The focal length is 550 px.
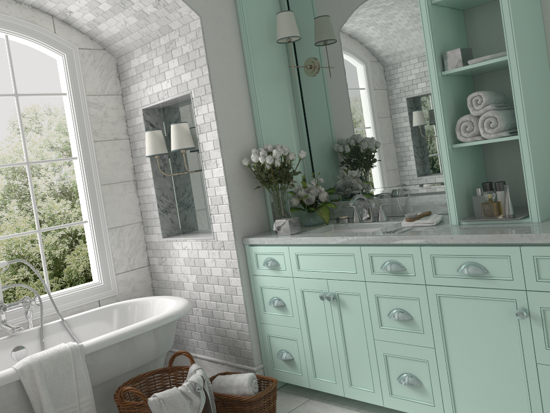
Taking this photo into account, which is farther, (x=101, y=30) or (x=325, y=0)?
(x=101, y=30)

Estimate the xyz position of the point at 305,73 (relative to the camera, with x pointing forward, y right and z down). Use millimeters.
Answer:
(4239, 237, -1041)

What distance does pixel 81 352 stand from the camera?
10.6 ft

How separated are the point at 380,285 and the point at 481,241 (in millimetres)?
693

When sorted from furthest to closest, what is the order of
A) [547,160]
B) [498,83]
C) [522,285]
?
[498,83] > [547,160] > [522,285]

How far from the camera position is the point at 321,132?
4242 mm

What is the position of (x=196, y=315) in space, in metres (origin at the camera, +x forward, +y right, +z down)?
(4.44, -0.63, 0.87)

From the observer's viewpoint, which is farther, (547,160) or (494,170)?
(494,170)

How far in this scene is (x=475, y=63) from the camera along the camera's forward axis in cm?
290

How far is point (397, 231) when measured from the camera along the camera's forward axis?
10.4 ft

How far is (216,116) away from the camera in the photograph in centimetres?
389

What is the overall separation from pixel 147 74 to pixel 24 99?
5719 mm

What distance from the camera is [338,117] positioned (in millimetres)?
4107

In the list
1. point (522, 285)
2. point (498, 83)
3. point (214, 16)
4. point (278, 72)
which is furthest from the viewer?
point (278, 72)

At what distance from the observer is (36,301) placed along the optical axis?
4.16 m

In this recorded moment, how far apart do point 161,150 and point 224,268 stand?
1075 mm

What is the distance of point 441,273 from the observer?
2.90 metres

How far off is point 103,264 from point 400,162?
252 cm

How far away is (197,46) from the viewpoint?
12.8 feet

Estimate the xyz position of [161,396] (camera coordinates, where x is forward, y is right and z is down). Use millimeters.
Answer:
(3008, -606, 1016)

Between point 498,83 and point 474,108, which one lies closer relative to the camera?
point 474,108

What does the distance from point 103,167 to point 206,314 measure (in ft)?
4.88

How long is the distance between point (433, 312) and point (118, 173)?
9.50ft
